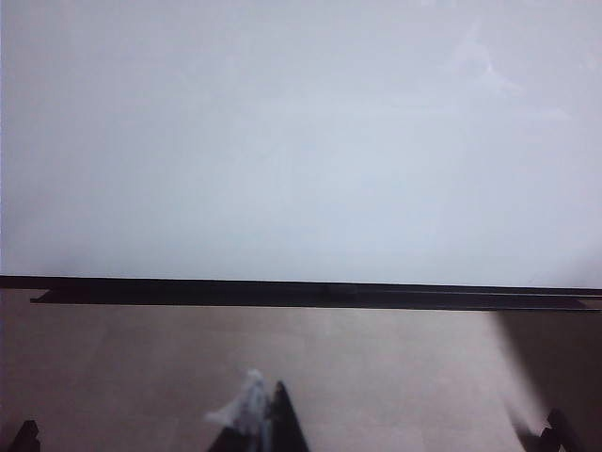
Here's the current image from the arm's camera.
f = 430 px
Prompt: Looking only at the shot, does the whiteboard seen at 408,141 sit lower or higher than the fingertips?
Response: The whiteboard seen at 408,141 is higher in the shot.

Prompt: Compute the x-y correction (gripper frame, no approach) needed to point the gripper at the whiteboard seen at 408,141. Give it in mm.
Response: It's 100 mm to the right and 46 mm down.

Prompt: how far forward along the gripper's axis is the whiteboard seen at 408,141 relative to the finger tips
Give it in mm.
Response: The whiteboard seen at 408,141: 329 mm.

